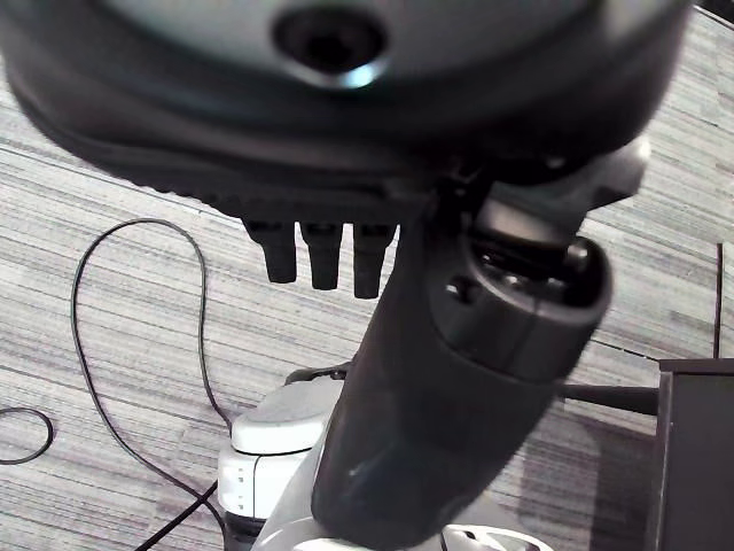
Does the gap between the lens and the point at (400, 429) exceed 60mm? yes
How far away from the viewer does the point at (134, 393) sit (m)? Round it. roughly 0.54m
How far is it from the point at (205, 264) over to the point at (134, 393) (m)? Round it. roughly 0.23m
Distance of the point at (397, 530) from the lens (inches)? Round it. roughly 5in
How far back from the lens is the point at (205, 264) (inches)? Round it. roughly 23in
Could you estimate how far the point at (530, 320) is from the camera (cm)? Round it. roughly 6cm
